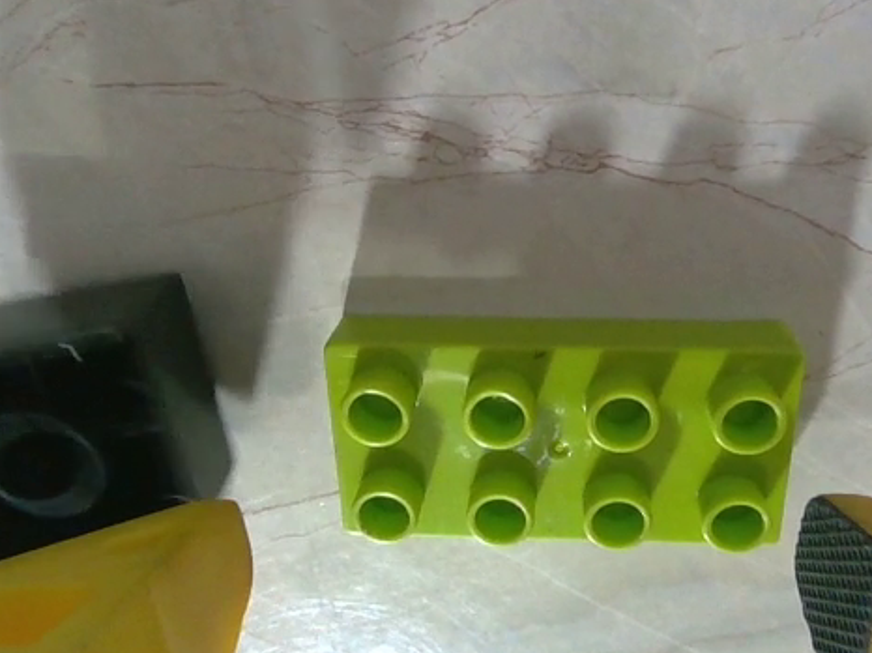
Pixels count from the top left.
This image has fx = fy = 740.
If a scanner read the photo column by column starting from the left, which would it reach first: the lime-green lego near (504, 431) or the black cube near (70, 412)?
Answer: the black cube
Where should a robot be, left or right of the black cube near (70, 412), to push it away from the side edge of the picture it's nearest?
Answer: left
